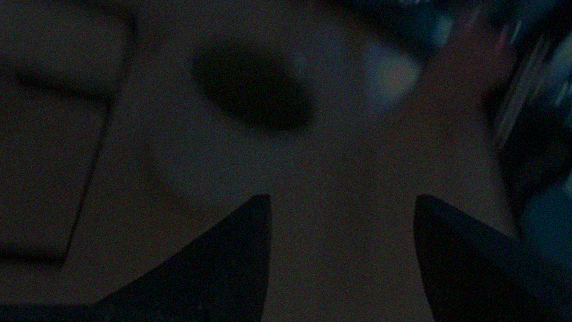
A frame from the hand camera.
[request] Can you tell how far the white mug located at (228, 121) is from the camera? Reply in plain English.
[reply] 0.277 m.
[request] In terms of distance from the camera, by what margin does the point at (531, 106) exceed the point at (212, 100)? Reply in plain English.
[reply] Depth difference is 0.344 m.
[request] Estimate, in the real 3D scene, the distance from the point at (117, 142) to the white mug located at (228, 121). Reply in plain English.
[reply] Best guess: 0.110 m.
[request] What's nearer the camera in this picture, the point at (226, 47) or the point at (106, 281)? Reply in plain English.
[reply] The point at (106, 281) is closest.
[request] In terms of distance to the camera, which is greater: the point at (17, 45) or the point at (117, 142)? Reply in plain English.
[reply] the point at (117, 142)
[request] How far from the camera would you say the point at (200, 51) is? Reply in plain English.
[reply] The point at (200, 51) sits about 0.302 m away.
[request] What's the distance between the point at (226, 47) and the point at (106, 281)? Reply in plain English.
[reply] Looks like 0.173 m.
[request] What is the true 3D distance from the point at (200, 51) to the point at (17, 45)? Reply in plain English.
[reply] About 0.148 m apart.
